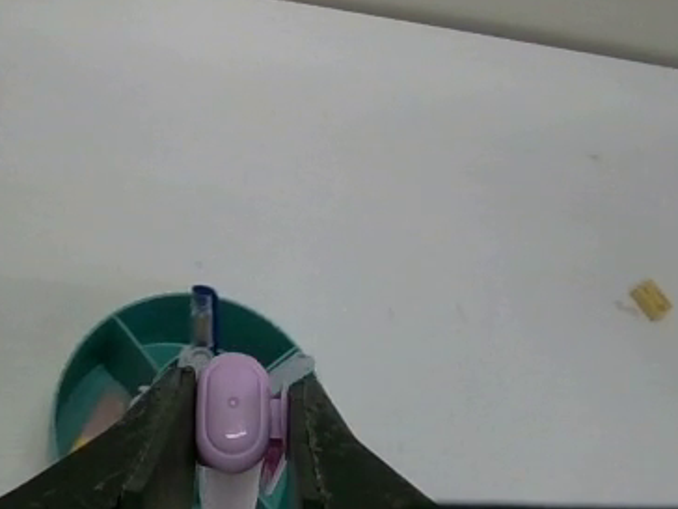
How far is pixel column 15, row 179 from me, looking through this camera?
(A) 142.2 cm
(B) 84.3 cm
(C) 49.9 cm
C
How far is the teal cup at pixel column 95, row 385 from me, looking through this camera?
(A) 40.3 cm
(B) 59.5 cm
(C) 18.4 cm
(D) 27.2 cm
A
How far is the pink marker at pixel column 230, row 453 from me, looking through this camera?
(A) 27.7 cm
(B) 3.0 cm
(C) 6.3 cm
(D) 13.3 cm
D
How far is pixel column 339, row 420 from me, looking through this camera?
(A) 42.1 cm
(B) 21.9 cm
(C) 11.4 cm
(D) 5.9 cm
C
